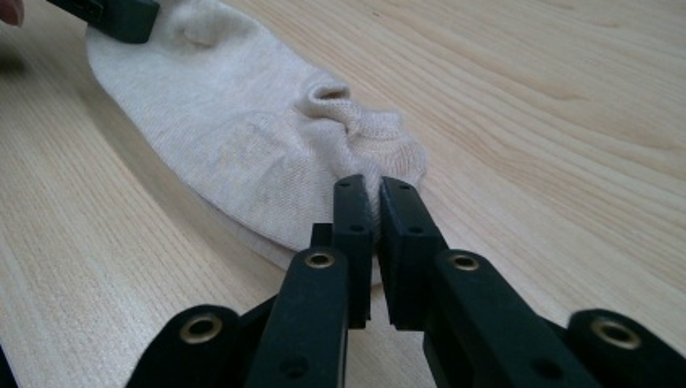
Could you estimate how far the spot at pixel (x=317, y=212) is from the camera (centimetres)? approx. 10.6 centimetres
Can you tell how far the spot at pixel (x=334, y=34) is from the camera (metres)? approx. 0.223 metres
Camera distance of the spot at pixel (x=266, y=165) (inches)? approx. 4.7 inches
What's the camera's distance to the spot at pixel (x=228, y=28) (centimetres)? approx. 17.1 centimetres
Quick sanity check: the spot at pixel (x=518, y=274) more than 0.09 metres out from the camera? yes
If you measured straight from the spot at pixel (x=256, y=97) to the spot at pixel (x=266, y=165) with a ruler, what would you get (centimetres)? approx. 5.2 centimetres
